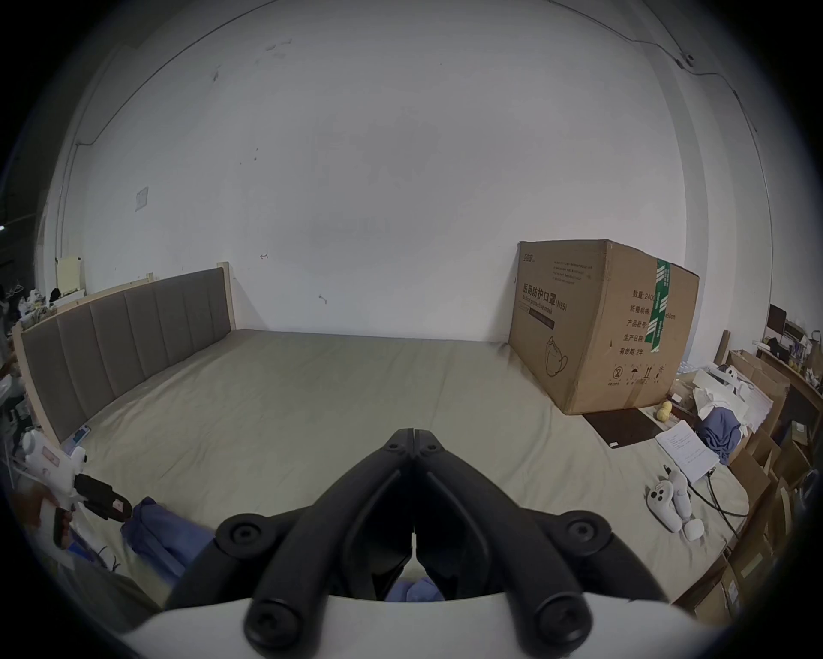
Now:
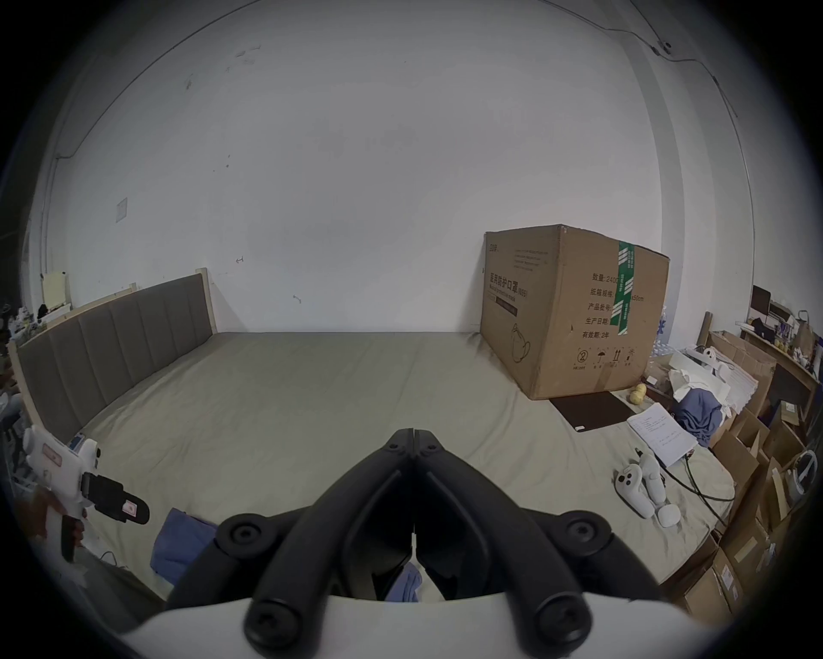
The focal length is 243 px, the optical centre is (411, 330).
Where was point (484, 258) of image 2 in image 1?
[517, 268]
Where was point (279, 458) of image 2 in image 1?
[310, 471]
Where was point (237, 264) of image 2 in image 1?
[261, 260]
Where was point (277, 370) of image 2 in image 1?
[302, 372]
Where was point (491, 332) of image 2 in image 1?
[522, 343]
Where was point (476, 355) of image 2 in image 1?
[508, 366]
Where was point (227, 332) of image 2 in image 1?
[246, 329]
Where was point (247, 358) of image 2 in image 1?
[269, 358]
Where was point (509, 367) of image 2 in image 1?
[541, 381]
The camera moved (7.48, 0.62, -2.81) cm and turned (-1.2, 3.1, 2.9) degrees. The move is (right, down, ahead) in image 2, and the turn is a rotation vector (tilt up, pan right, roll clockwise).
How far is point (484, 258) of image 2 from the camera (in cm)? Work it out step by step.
Same point in image 1: (517, 268)
Lens distortion: too large to triangulate
Estimated depth ≈ 111.9 cm
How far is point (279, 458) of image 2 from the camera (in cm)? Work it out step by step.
Same point in image 1: (310, 471)
Lens distortion: too large to triangulate
Estimated depth ≈ 42.4 cm
